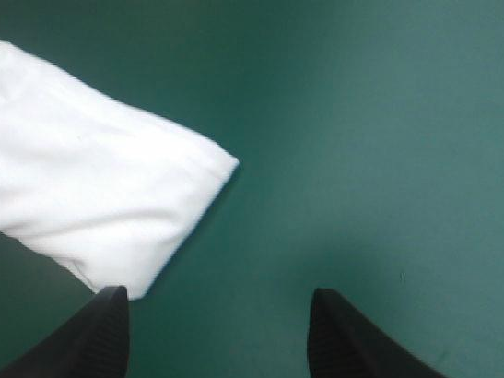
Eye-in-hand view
Q: Estimate how far from the lens the white cloth located at (99,183) is.
[A] 12.7 inches
[B] 25.7 inches
A: A
Q: Is the gripper pointing at the white cloth located at (99,183) tightly enough, meaning within 1 inch?
[A] Yes
[B] No
A: B
